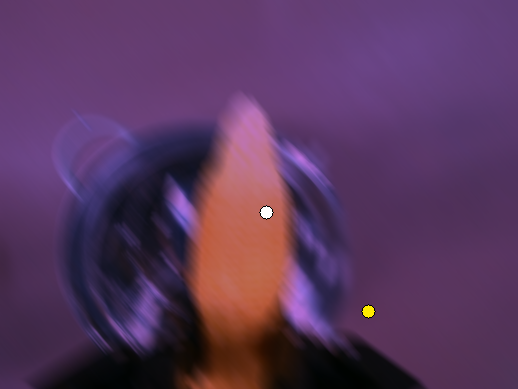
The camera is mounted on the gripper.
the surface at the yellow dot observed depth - 40cm
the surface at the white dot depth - 14cm
